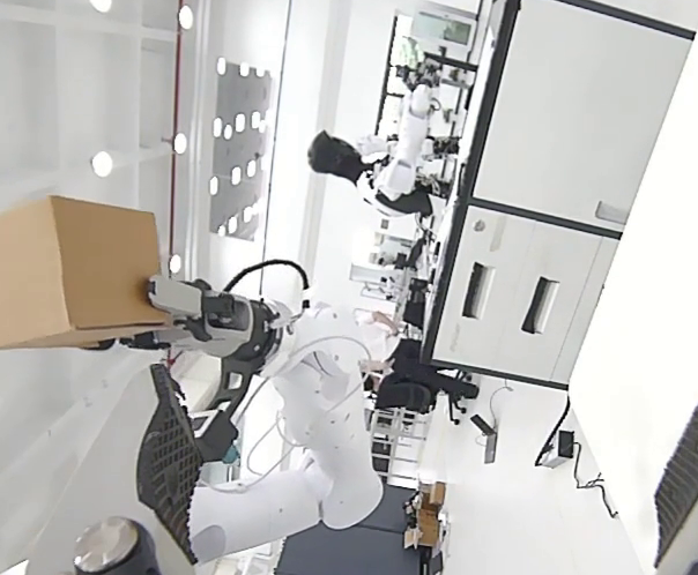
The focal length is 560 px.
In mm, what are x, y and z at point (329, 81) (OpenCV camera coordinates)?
(-255, -2387, 6789)

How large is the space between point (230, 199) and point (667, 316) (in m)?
6.751

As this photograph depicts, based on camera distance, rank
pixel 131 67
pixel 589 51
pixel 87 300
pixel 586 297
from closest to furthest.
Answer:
pixel 87 300, pixel 589 51, pixel 586 297, pixel 131 67

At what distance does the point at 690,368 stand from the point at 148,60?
6433 mm

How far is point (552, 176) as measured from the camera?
1.016 metres

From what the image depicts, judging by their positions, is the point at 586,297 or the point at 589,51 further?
the point at 586,297

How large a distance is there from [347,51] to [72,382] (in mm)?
4493

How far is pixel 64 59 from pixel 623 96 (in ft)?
16.241

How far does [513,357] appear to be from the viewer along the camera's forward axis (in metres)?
1.187

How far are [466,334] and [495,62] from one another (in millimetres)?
547

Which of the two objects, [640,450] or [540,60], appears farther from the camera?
[540,60]

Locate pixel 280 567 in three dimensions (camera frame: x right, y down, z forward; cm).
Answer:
(-64.4, 242.9, 483.9)

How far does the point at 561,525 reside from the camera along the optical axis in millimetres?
2541

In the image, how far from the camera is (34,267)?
0.370 metres

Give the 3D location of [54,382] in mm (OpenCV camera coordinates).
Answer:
(-2519, 833, 5248)

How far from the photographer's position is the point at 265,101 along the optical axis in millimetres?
6825

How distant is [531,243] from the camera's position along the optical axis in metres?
1.079

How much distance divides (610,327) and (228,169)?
6.647m

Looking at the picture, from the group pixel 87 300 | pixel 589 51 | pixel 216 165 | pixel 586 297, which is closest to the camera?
pixel 87 300

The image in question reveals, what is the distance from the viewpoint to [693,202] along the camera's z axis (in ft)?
1.847

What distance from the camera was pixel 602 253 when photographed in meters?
1.052

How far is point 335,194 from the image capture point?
6.696 metres

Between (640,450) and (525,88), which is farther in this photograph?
(525,88)
